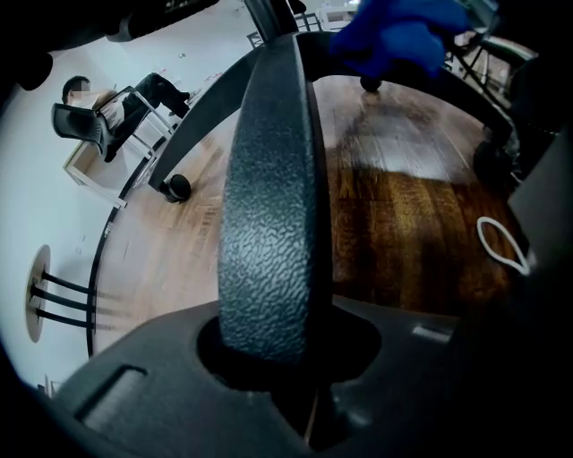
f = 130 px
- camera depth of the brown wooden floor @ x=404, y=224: 11.7 centimetres
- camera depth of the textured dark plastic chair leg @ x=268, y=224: 7.8 centimetres
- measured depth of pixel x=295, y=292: 6.8 centimetres
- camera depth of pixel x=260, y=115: 9.2 centimetres
